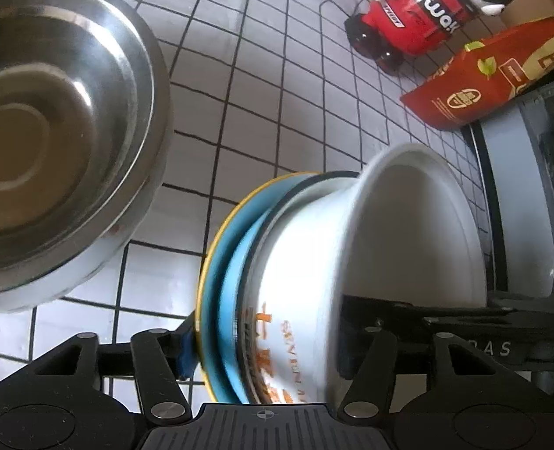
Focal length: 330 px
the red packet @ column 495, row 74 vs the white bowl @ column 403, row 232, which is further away The red packet.
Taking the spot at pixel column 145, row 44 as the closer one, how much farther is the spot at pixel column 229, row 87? 10.2 cm.
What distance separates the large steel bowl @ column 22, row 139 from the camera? 14.2 cm.
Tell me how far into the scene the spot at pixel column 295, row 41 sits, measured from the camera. 30.6 cm.
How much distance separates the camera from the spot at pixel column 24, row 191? 14.0 cm.
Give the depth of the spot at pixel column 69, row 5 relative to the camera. 12.9 cm.
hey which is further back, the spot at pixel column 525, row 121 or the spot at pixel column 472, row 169 The spot at pixel column 472, row 169.
